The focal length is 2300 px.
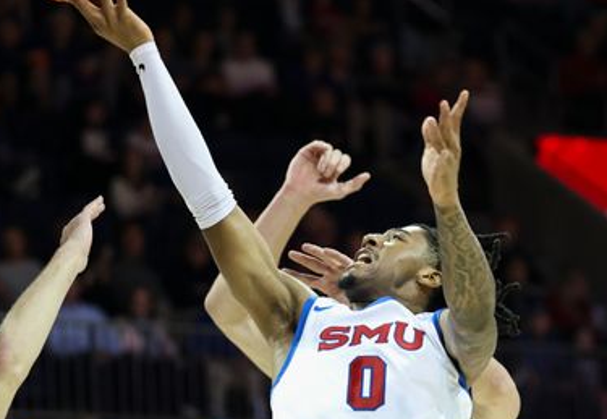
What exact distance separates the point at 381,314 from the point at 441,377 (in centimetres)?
29

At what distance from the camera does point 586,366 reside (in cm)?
1853

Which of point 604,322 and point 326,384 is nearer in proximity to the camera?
point 326,384

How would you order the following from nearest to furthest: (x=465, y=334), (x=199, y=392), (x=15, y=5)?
(x=465, y=334) < (x=199, y=392) < (x=15, y=5)

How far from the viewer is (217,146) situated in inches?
793

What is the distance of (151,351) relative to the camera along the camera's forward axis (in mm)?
16816

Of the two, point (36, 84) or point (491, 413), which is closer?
point (491, 413)

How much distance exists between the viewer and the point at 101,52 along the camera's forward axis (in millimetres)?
20557

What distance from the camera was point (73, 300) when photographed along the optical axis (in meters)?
17.0

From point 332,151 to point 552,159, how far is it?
15.2 metres

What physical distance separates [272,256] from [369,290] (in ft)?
1.17

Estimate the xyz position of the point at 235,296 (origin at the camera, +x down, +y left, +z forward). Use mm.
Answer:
(263, 205, 6928)

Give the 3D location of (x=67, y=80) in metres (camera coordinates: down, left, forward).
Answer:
(-1.11, 2.04, 19.86)

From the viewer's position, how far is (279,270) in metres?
7.02

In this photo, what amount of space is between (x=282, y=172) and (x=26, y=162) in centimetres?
279

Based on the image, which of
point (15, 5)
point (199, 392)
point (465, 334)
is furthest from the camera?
point (15, 5)

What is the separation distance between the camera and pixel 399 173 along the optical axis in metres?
21.5

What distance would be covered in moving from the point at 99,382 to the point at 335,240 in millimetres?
3274

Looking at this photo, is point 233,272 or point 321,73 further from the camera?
point 321,73

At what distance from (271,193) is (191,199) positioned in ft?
43.9

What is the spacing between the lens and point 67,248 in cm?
615

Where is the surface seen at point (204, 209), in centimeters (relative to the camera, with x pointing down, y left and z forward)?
(0, 29, 672)

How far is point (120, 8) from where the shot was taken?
6.68 metres
